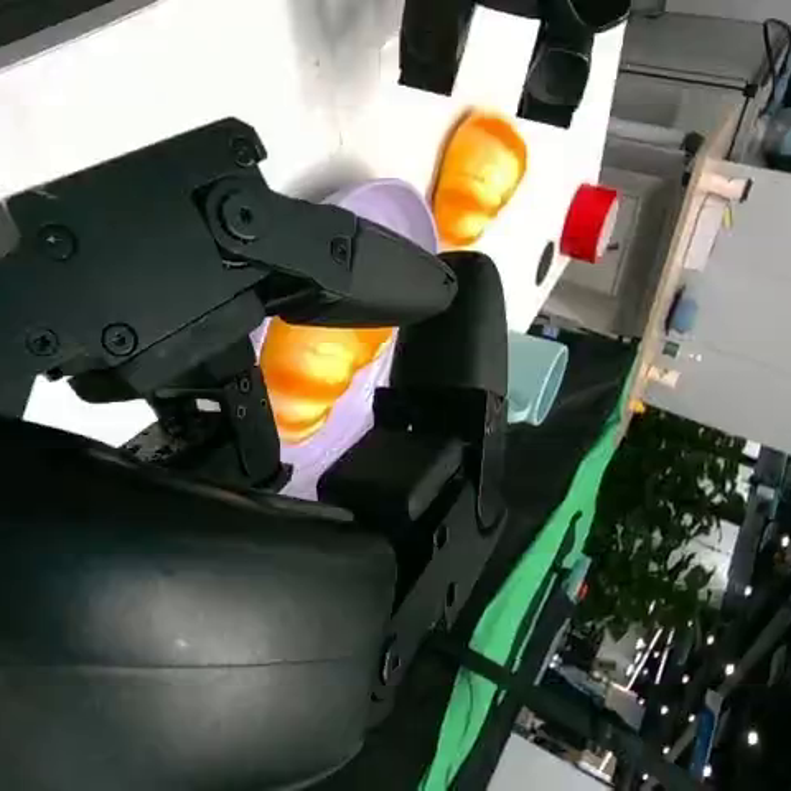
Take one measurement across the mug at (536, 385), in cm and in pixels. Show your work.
Actual size ~ 7.7 cm
Endpoints: (534, 426), (539, 338)
Size in the image = sqrt((539 - 534)**2 + (426 - 338)**2) = 88 px
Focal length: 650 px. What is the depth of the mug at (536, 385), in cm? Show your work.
Distance = focal length * actual size / size in the image = 650 * 7.7 / 88 = 56.9 cm
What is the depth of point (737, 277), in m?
2.191
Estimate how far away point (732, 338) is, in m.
2.317
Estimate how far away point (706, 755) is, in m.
4.305
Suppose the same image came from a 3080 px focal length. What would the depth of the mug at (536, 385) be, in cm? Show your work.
Distance = focal length * actual size / size in the image = 3080 * 7.7 / 88 = 269.5 cm
